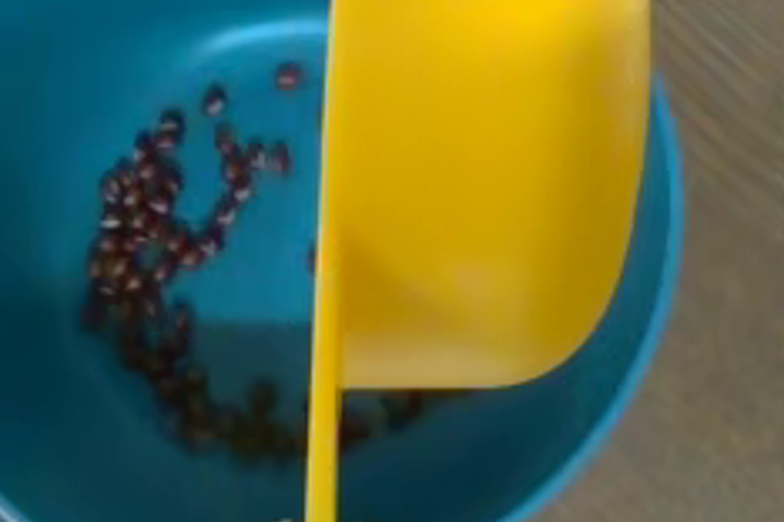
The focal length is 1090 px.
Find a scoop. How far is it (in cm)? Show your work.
Pixel: (487, 28)
Endpoints: (319, 186), (630, 206)
Size in the image = √((630 − 319)² + (206 − 186)²) = 312 px
Actual size ≈ 3.2 cm
Depth = focal length × actual size ÷ size in the image = 1090 × 3.2 ÷ 312 = 11.2 cm
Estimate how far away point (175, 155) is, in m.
0.297
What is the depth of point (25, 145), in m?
0.273
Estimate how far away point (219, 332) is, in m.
0.284
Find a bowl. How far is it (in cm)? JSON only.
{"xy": [142, 1], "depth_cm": 28.1}
